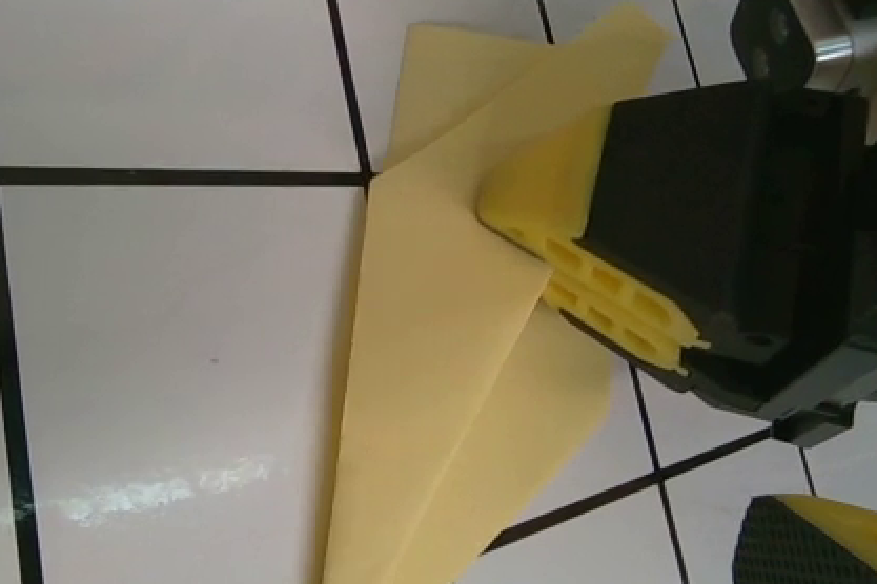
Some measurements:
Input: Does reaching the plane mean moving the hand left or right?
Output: right
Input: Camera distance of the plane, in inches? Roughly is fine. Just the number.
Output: 8
